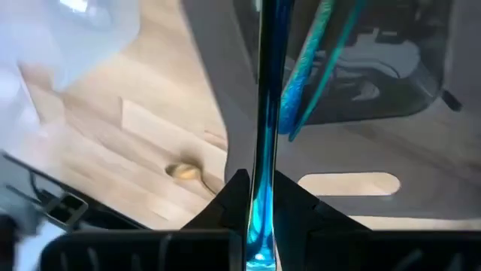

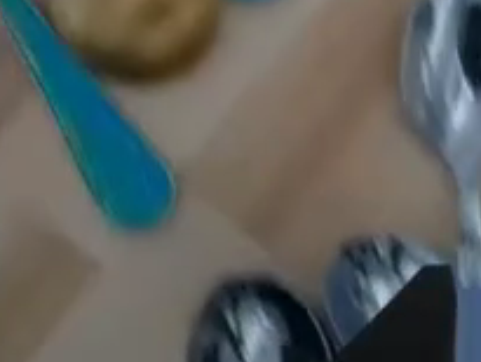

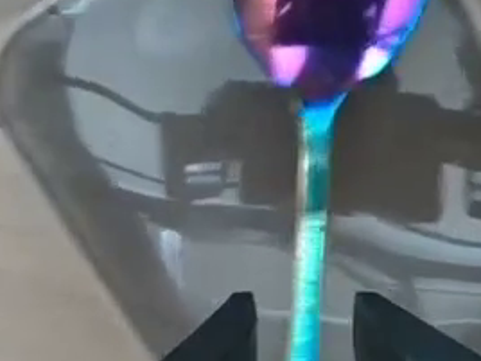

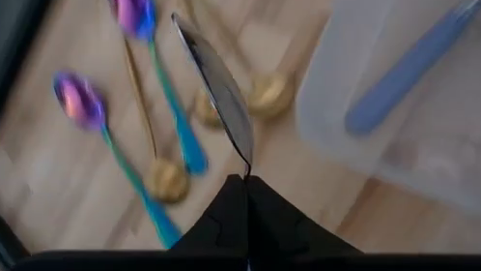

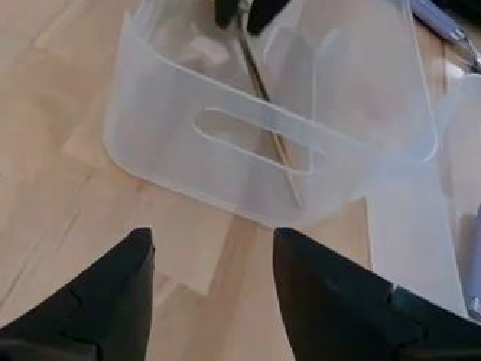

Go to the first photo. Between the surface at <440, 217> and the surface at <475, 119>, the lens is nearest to the surface at <475, 119>.
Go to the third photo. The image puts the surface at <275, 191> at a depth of 16.6 cm.
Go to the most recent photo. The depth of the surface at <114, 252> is 8.7 cm.
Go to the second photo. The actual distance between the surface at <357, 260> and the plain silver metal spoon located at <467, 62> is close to 5.4 cm.
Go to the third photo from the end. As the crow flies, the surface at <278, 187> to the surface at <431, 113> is 4.6 cm.
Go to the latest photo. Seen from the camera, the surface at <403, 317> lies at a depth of 7.0 cm.
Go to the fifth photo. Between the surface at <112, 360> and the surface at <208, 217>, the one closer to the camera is the surface at <112, 360>.
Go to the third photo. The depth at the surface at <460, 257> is 16.1 cm.
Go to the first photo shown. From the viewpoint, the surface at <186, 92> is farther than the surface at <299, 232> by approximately 16.1 cm.
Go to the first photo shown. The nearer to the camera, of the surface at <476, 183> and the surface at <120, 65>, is the surface at <476, 183>.
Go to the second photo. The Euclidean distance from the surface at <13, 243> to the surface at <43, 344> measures 2.6 cm.
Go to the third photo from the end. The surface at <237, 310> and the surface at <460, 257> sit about 9.2 cm from each other.
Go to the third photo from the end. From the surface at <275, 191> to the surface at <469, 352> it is 9.3 cm.
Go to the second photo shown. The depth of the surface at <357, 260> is 18.0 cm.
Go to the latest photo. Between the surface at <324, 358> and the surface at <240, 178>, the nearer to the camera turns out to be the surface at <324, 358>.
